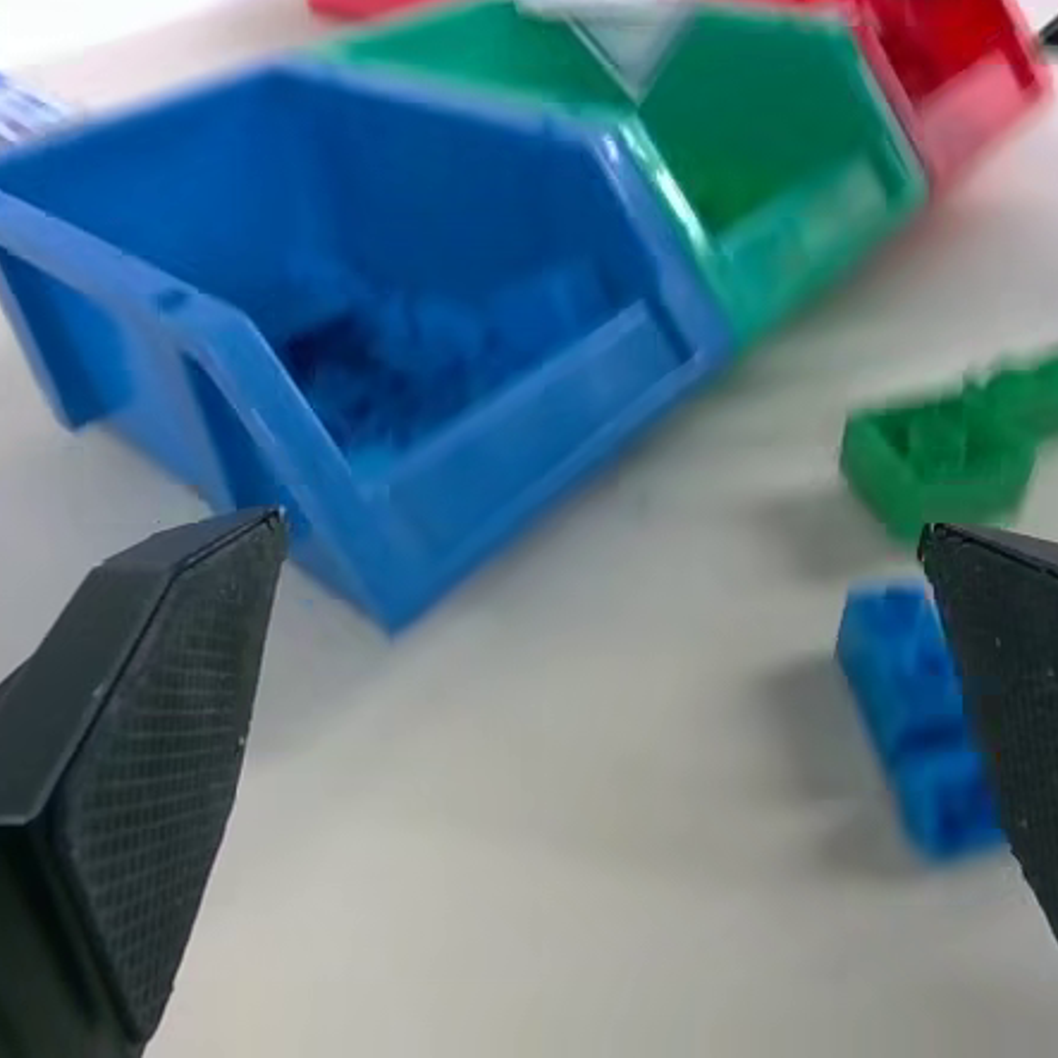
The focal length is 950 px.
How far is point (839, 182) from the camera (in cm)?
28.8
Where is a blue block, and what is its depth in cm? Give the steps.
Position in the image: (923, 715)
Edges: (871, 586), (964, 852)
Span in pixels = sqrt((964 - 871)^2 + (852 - 586)^2) = 282 px
Real span ≈ 5.3 cm
Depth = focal length * real span / span in pixels = 950 * 5.3 / 282 = 17.9 cm
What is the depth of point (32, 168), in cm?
24.8
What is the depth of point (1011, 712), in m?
0.084
